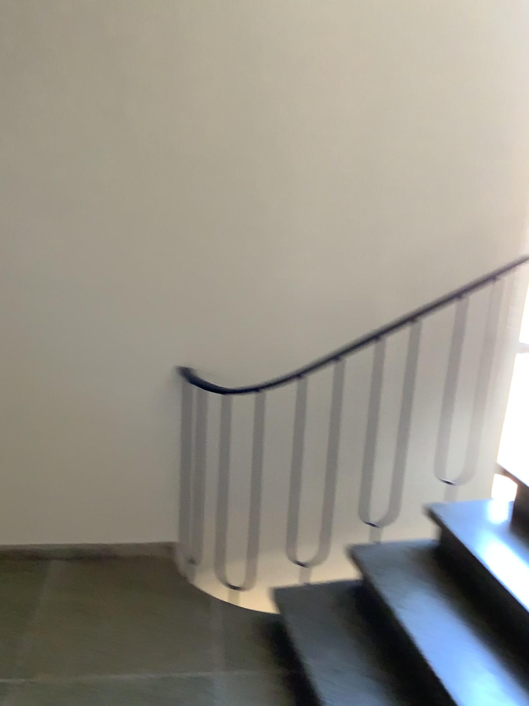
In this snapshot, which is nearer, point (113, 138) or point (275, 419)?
point (113, 138)

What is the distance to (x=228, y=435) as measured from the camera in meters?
2.61

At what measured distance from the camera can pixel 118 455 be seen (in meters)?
2.57

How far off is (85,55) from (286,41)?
75 centimetres

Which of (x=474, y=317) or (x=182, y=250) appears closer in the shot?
(x=182, y=250)

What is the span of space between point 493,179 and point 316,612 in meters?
1.88

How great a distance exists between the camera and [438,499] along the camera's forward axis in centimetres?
282

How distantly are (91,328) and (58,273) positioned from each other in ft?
0.83

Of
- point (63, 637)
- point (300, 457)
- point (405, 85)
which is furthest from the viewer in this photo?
point (300, 457)

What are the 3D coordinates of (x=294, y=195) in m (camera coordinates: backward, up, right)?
(-2.38, 0.61, 0.13)

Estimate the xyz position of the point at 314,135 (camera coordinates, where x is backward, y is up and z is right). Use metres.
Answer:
(-2.33, 0.83, 0.20)

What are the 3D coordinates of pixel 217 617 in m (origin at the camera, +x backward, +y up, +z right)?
(-2.30, -1.07, -0.18)

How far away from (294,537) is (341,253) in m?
1.35

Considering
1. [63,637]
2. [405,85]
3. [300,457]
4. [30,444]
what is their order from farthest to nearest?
[300,457] → [30,444] → [405,85] → [63,637]

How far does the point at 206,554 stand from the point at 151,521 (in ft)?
1.01

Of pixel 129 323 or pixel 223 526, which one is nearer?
pixel 129 323

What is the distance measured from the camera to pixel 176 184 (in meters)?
2.31

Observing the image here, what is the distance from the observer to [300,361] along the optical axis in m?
2.56

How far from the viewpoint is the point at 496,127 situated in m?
2.41

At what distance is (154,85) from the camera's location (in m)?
2.21

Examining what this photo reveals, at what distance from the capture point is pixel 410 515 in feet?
9.23

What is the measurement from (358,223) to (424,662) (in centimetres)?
162

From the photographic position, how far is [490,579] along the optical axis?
2002 millimetres
